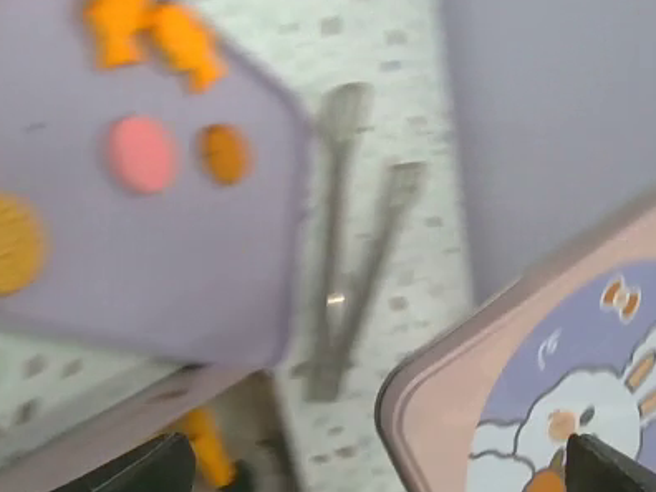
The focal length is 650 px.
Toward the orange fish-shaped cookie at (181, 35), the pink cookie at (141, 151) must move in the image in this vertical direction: up.
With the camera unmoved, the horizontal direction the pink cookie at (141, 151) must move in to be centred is right.
